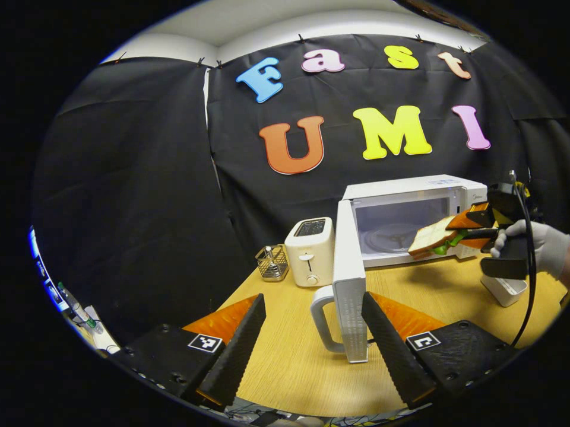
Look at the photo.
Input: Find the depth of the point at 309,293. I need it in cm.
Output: 47 centimetres
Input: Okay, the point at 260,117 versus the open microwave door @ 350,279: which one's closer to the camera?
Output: The open microwave door @ 350,279
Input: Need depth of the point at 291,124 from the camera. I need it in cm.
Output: 81 centimetres
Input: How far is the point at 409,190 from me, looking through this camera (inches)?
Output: 16 inches
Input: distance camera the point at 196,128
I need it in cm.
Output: 78 centimetres
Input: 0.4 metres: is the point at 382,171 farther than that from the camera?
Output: Yes
